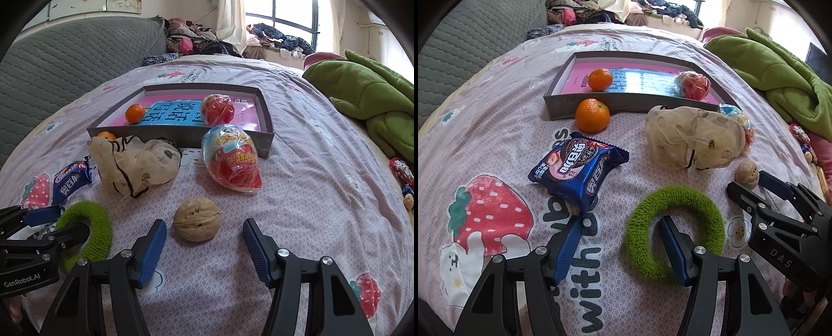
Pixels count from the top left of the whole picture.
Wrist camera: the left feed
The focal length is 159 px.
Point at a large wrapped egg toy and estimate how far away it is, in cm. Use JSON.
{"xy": [231, 161], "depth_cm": 12.6}
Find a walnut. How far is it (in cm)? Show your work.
Pixel: (196, 218)
Opposite edges: (174, 214), (220, 224)
Span in pixels = sqrt((220 - 174)^2 + (224 - 214)^2) = 47 px
Actual span: about 3.3 cm
Depth = focal length * actual span / span in pixels = 159 * 3.3 / 47 = 11.2 cm
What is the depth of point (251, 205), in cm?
13.7
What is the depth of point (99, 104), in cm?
35.9
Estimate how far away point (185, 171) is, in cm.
16.2
